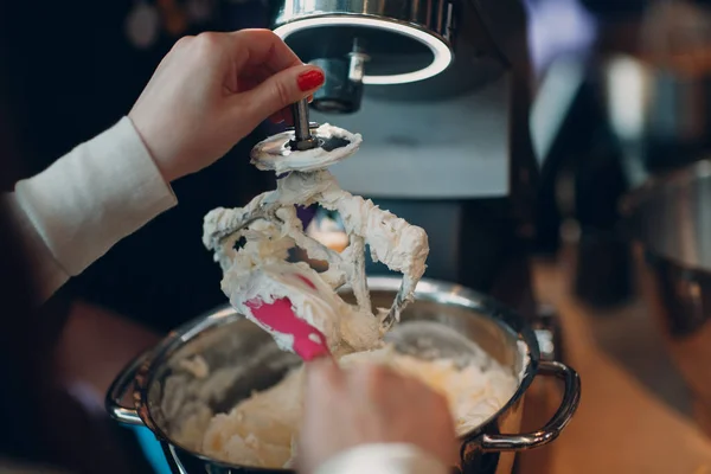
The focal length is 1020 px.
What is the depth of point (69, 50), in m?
0.828
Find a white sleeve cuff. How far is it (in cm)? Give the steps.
Location: (95, 197)
Edge pixels: (40, 236), (149, 157)
Span in pixels = √((149 - 40)² + (236 - 157)²) = 135 px
Physical span ≈ 8.0 cm
Depth = focal length × physical span / span in pixels = 1020 × 8.0 / 135 = 60.4 cm
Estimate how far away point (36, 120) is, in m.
0.785
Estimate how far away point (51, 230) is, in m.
0.599
